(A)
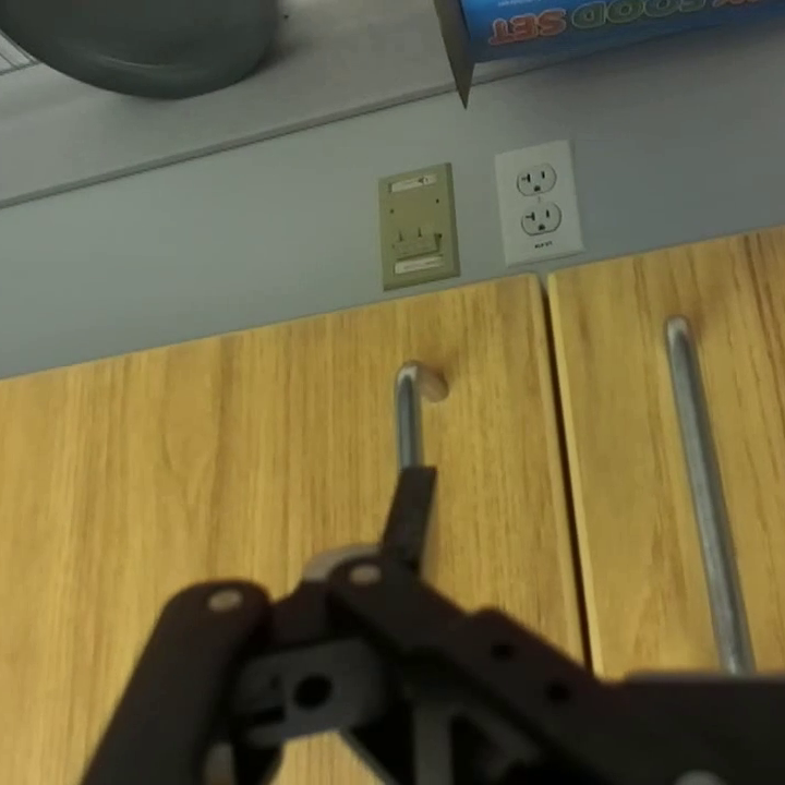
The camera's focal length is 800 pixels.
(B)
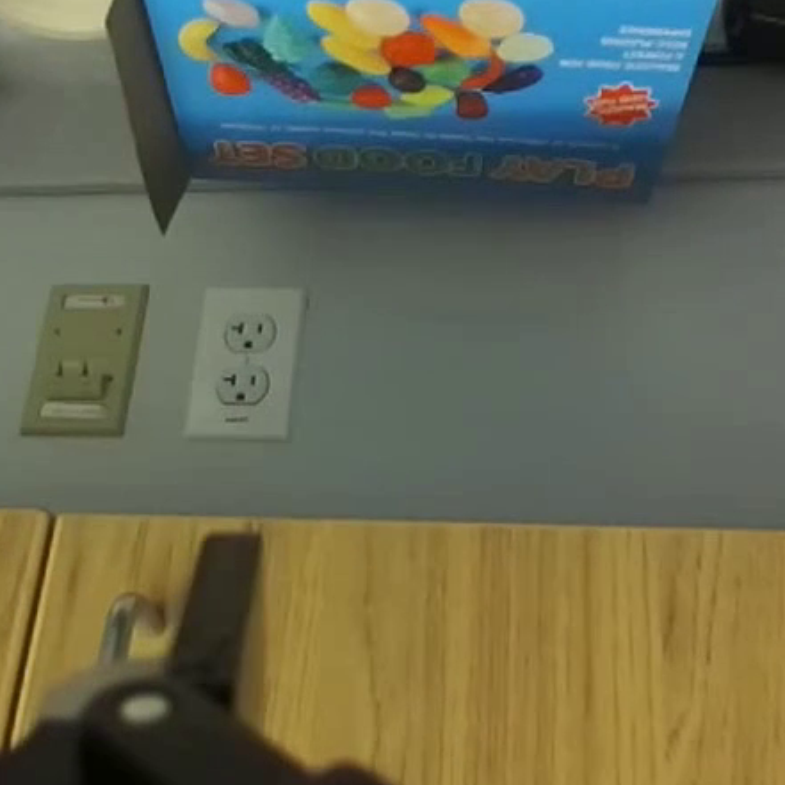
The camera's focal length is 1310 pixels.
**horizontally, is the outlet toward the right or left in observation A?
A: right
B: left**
A: right

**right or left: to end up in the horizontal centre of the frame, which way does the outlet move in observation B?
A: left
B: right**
B: right

